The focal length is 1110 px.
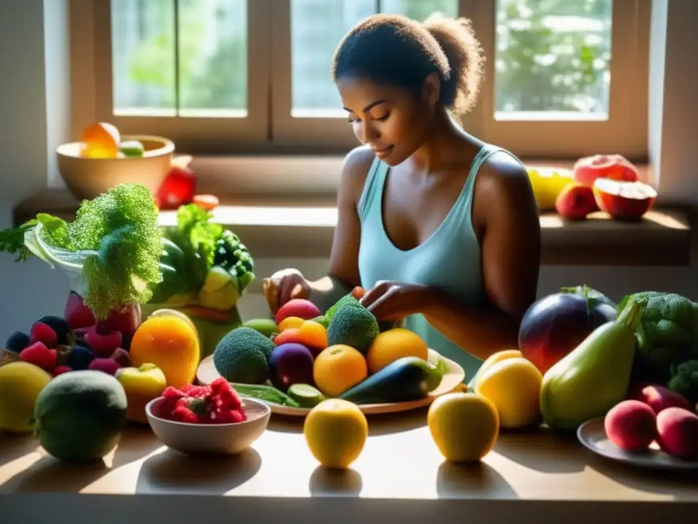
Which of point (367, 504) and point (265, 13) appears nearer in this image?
point (367, 504)

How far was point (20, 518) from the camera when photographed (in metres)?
1.21

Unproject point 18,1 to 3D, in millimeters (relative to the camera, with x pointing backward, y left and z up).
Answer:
(-2816, 836, 660)

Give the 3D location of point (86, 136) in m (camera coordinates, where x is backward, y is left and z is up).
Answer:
(-2.72, 0.64, 0.31)

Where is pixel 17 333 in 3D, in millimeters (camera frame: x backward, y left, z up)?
(-1519, 453, -98)

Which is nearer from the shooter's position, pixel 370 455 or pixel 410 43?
pixel 370 455

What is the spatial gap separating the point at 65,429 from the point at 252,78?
75.8 inches

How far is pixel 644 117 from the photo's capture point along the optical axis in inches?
120

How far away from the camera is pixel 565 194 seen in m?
2.72

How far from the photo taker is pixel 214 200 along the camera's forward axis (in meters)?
2.83

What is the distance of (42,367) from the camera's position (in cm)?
145

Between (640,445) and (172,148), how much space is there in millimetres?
1782

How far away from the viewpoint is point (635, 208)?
2.67m

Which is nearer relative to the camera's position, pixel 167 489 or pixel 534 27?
pixel 167 489

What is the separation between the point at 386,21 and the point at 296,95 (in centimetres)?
132

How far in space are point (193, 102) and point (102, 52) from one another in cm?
28

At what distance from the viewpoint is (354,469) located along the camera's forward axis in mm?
1273

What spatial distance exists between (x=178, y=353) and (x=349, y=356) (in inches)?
9.2

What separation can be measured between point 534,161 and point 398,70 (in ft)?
4.41

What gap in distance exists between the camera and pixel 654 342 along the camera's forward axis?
4.64 ft

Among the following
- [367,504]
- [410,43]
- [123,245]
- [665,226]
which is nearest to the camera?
[367,504]

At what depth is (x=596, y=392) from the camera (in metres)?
1.37

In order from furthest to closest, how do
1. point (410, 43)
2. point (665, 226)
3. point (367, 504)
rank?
point (665, 226), point (410, 43), point (367, 504)
